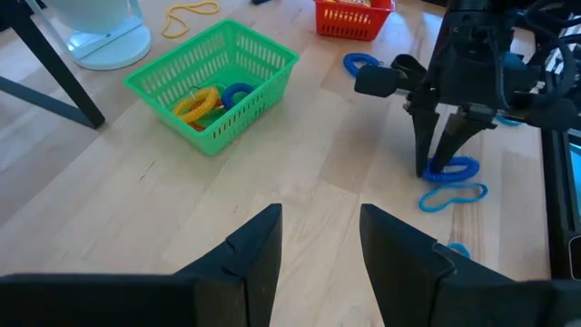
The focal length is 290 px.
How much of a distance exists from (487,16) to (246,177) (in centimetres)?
25.6

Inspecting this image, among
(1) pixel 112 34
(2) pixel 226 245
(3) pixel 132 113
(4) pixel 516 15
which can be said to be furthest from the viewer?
(1) pixel 112 34

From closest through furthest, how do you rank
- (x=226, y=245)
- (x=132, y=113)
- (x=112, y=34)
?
(x=226, y=245), (x=132, y=113), (x=112, y=34)

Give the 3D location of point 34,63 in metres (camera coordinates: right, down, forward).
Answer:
(-0.329, -0.132, 0.371)

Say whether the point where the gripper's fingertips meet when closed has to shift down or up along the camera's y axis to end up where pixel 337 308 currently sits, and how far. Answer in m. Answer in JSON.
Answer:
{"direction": "down", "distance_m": 0.098}

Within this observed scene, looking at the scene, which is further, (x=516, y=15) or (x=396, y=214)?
(x=396, y=214)

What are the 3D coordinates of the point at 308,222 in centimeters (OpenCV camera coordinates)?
(1.4, 5.4, 28.1)

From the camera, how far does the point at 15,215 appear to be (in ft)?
0.86

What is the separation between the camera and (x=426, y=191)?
310 millimetres

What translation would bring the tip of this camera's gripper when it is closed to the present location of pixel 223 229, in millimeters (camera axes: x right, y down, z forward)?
(-74, 39, 162)

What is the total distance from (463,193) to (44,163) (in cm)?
43.6

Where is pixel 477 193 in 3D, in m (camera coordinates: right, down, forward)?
(0.199, 0.029, 0.314)

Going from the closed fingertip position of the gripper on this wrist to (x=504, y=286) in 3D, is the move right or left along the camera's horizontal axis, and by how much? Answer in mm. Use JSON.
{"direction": "right", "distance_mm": 21}

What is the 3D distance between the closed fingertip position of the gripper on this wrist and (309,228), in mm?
174

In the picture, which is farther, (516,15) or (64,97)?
(64,97)

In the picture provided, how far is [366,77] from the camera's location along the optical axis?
0.959ft

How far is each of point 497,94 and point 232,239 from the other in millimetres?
239

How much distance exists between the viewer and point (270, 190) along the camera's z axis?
11.72 inches

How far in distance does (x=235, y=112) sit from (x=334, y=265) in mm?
168

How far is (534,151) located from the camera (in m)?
0.35

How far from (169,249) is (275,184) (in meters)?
0.12

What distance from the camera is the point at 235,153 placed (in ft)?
1.04

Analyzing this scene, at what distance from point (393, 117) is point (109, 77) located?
361 millimetres

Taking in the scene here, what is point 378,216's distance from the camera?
0.305 feet

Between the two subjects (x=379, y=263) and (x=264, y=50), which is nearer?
(x=379, y=263)

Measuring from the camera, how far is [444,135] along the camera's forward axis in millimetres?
295

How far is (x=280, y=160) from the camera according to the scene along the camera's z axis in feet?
1.04
